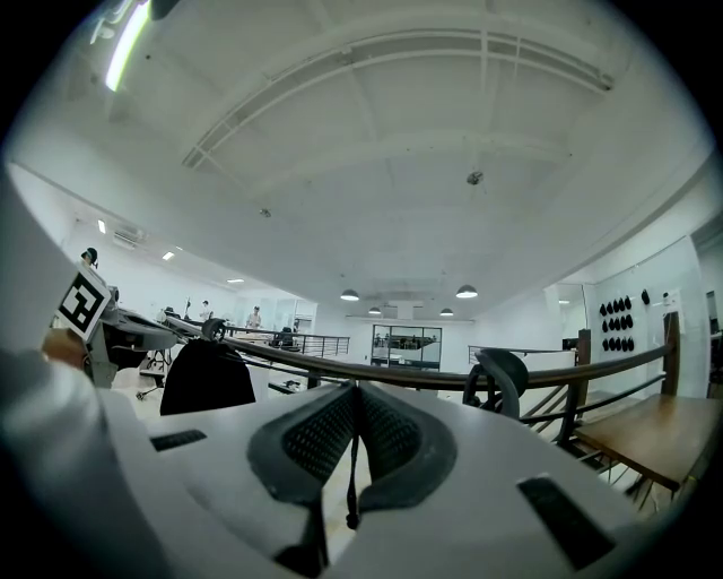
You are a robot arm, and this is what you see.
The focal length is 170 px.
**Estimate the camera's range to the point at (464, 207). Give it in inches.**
99.0 inches

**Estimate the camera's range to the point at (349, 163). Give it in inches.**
84.0 inches

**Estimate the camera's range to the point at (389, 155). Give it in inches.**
77.3 inches

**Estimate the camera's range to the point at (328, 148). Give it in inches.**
75.4 inches

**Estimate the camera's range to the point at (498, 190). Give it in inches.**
79.4 inches

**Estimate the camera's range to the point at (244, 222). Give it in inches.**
102.6 inches

